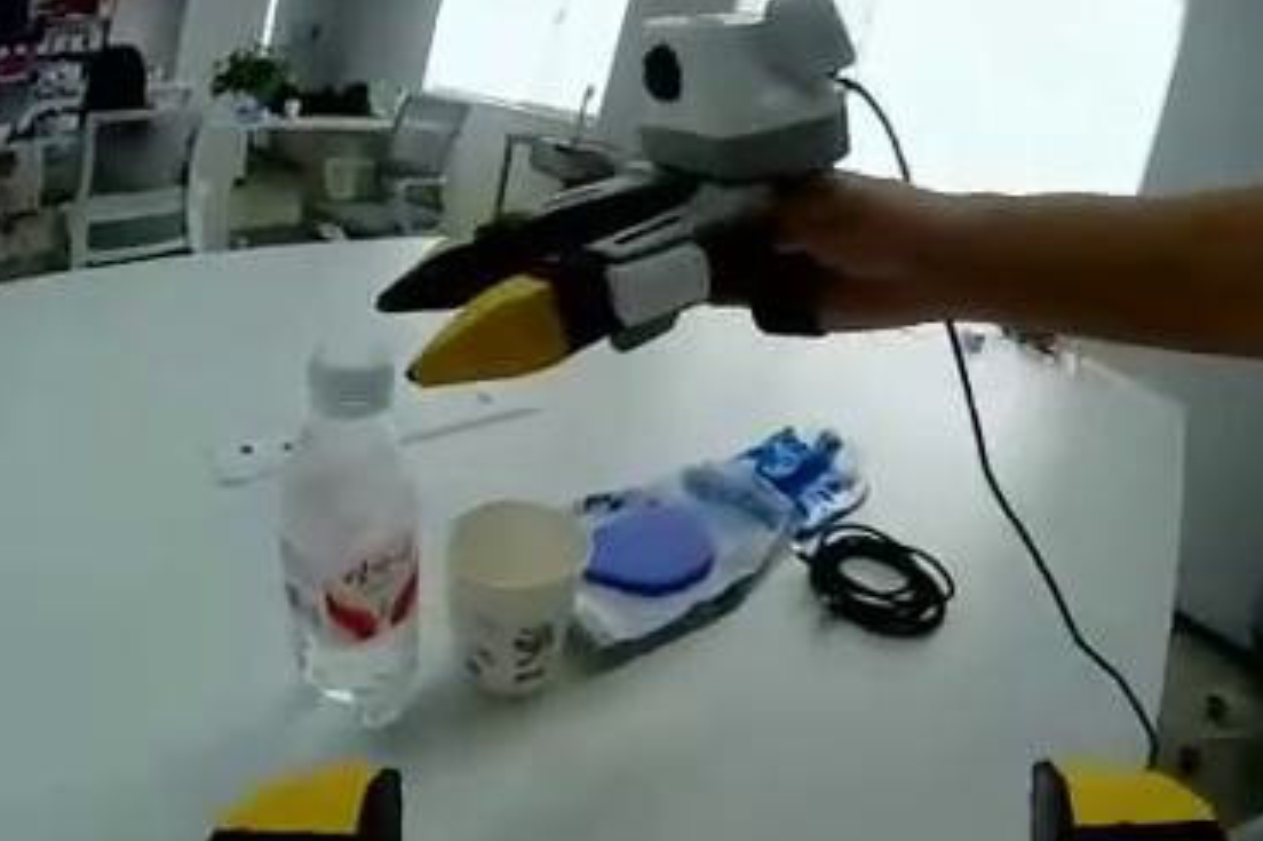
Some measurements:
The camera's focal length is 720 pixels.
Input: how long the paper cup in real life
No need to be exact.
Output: 0.10 m
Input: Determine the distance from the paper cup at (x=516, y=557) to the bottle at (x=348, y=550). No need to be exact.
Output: 0.09 m
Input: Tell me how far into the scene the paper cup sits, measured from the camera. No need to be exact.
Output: 0.33 m
